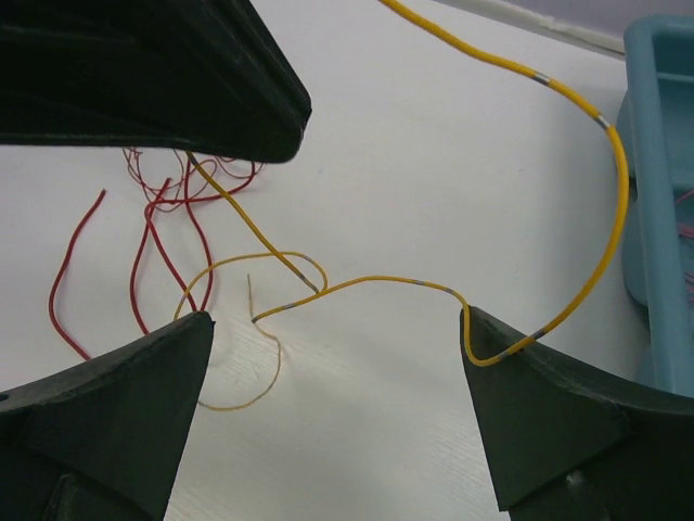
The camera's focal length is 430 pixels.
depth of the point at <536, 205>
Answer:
I'd estimate 0.389 m.
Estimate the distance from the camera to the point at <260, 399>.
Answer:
Looks like 0.317 m.
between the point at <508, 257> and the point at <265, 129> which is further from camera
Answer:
The point at <508, 257> sits farther back.
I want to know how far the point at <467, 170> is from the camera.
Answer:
It's about 0.405 m away.
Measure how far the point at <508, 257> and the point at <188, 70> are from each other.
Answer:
Straight line: 0.332 m.
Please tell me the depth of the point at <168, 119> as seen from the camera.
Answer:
0.093 m.
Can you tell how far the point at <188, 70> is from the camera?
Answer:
Somewhere near 0.081 m.
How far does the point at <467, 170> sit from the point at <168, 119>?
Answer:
Looks like 0.352 m.
